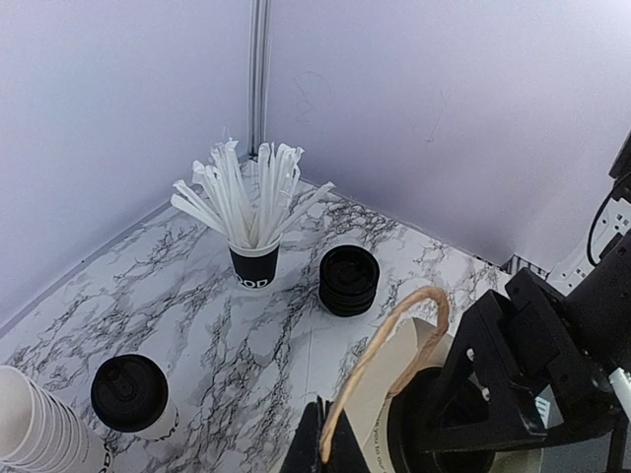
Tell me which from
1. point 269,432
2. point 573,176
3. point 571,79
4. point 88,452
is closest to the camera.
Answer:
point 88,452

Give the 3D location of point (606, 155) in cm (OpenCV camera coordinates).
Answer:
(54.6, -16.9, 46.1)

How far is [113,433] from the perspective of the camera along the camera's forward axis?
1.086 ft

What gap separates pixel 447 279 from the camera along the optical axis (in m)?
0.60

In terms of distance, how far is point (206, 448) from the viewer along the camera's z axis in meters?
0.34

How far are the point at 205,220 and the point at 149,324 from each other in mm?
199

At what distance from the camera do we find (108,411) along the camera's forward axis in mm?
253

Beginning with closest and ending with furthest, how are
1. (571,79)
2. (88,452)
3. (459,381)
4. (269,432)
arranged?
(459,381)
(88,452)
(269,432)
(571,79)

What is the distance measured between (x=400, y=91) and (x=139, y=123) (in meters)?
0.53

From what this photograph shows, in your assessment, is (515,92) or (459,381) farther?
(515,92)

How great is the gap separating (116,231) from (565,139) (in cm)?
91.1

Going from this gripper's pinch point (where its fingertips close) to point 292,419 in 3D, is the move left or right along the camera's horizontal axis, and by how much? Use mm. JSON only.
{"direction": "left", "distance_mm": 39}

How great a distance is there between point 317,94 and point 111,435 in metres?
0.77

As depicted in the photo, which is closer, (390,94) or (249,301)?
(249,301)

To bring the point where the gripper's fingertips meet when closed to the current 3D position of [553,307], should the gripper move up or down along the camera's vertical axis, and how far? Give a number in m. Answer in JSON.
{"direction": "up", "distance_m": 0.026}

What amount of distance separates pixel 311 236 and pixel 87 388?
481 millimetres

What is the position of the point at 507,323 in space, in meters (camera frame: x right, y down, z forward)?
(0.078, 0.034, 0.123)

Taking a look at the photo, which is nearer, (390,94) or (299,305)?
(299,305)

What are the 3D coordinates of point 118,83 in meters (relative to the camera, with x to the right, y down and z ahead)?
(-0.355, -0.279, 0.462)

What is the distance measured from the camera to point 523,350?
0.363ft

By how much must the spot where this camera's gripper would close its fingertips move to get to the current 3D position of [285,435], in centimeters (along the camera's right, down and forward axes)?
(-4.7, 19.0, 28.1)

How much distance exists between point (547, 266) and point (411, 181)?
38.4 cm

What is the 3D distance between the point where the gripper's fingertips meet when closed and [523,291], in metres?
0.09

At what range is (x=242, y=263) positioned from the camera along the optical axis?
1.587ft

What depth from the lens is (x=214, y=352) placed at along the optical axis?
1.468 ft

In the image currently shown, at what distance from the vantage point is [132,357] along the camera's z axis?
302mm

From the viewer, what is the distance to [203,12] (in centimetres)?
53.2
